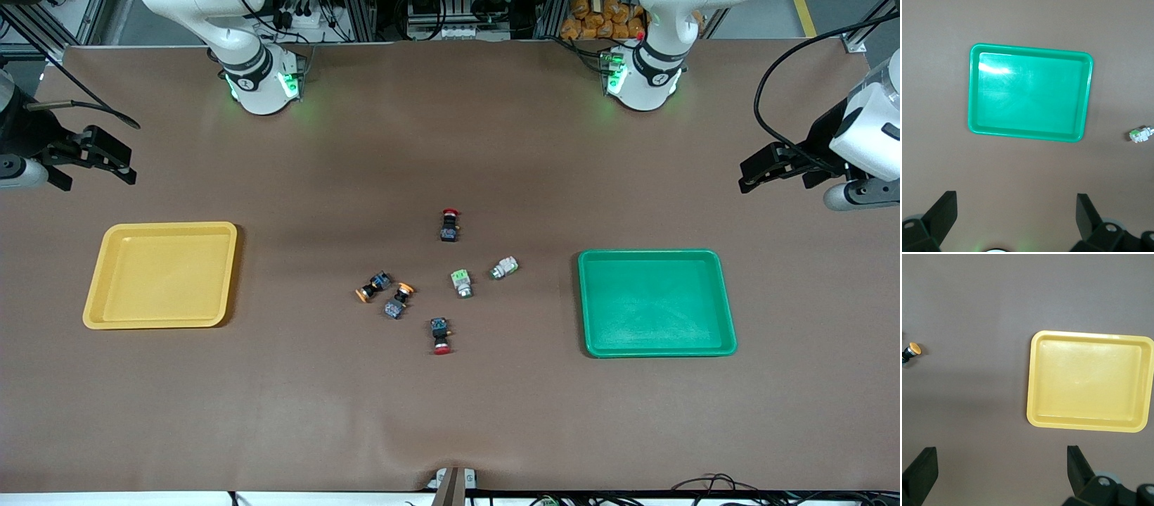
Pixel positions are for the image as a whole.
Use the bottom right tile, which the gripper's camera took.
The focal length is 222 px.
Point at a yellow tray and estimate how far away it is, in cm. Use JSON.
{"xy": [1090, 335], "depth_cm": 59.1}
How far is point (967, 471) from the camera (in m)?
0.660
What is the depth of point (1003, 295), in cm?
60.0
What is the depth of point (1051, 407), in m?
0.632
